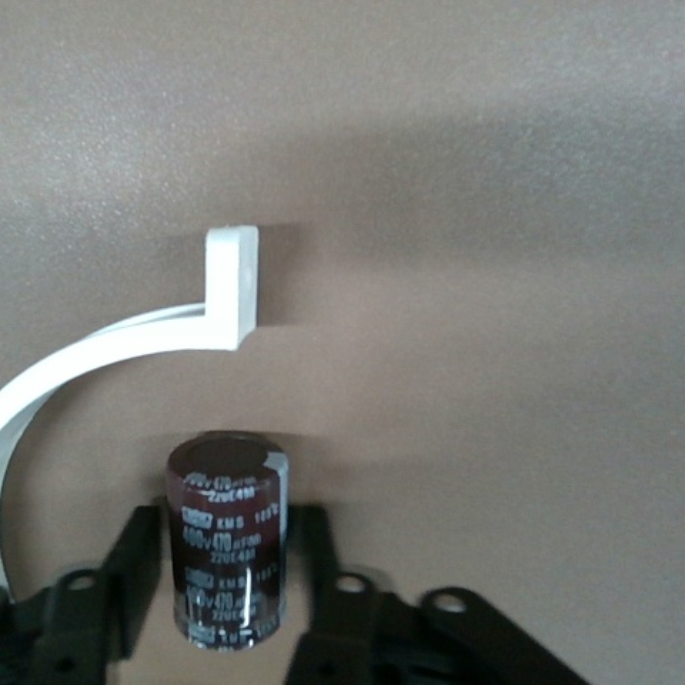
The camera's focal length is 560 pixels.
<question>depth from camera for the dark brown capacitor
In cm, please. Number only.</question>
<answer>13.0</answer>
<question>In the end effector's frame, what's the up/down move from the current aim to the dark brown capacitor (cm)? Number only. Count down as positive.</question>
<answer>-2.0</answer>
